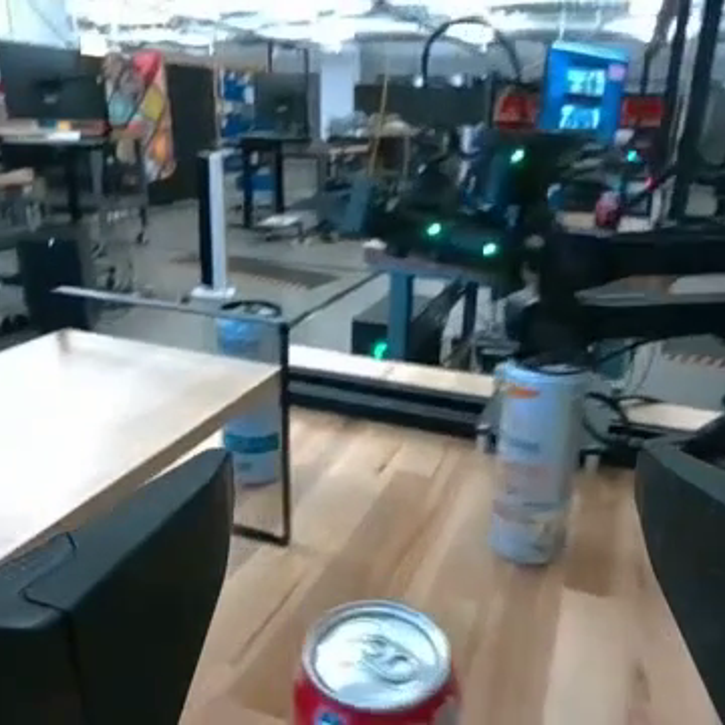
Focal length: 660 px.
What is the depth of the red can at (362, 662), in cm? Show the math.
Real size ≈ 5.4 cm
Edges: (303, 662), (450, 662)
Apparent size = 450 - 303 = 147 px
Depth = focal length * real size / apparent size = 660 * 5.4 / 147 = 24.2 cm
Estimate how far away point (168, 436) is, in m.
0.355
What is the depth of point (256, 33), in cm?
472.6
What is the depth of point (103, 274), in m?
4.506
